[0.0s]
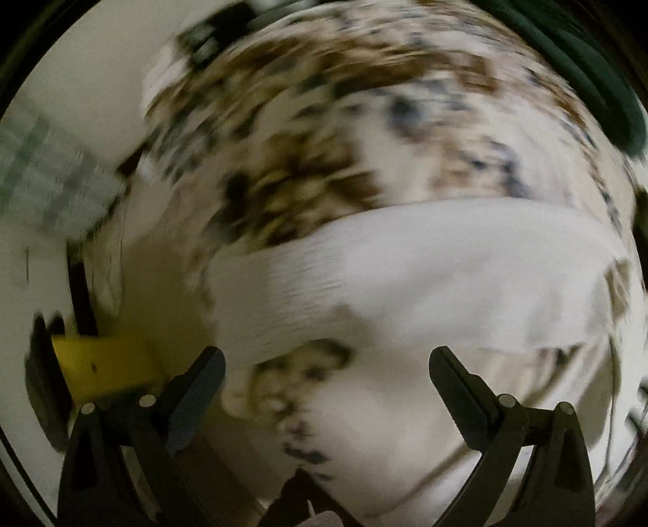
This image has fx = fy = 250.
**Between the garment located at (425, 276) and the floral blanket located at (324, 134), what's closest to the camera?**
The garment

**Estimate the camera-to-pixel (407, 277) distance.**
16.9 cm

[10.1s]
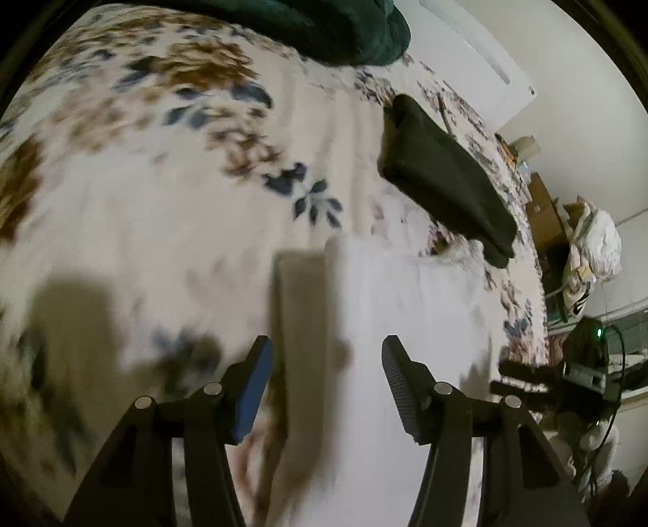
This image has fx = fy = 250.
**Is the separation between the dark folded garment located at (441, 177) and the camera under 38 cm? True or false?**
True

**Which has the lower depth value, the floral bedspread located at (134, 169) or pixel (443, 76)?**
The floral bedspread located at (134, 169)

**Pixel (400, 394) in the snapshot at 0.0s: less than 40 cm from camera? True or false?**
True

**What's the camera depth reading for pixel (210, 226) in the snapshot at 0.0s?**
21.3 cm

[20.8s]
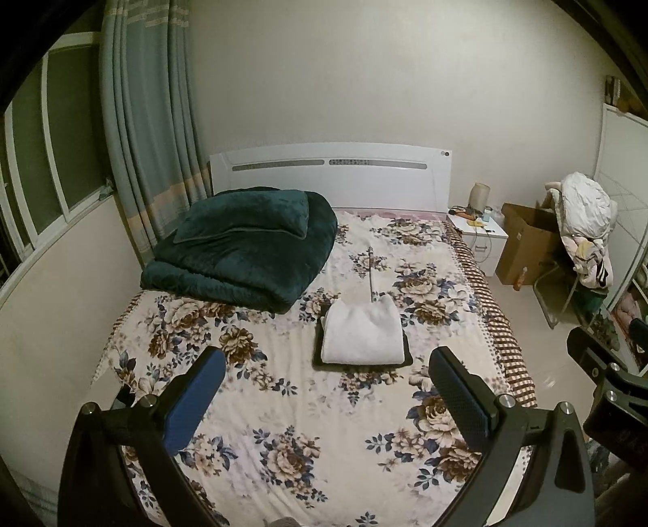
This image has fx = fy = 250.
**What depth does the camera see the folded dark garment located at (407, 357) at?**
73.9 cm

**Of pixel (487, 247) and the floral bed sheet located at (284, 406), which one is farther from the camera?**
Pixel (487, 247)

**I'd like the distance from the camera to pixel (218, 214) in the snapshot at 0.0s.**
21.1 cm

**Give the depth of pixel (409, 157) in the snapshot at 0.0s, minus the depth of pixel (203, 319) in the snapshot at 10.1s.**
3.1 cm

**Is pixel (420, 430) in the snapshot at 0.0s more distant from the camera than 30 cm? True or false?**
False

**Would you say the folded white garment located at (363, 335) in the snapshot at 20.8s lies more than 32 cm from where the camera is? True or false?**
True

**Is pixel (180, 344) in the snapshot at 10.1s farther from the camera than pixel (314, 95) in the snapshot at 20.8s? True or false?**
False

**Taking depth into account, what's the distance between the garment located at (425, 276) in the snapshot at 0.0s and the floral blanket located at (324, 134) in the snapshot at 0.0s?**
14.5 cm

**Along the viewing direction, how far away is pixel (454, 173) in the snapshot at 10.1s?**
33.3 cm

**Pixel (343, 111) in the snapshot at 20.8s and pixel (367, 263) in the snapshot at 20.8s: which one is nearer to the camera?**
Pixel (367, 263) in the snapshot at 20.8s

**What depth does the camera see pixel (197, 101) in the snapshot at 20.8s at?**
133.0 cm

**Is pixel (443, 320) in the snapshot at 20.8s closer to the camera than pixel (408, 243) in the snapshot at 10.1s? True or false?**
False

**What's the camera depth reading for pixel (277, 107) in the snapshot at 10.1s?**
23.4 cm

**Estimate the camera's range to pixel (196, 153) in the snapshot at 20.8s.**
154.8 cm

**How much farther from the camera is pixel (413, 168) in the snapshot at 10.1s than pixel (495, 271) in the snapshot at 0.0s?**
11.8 cm

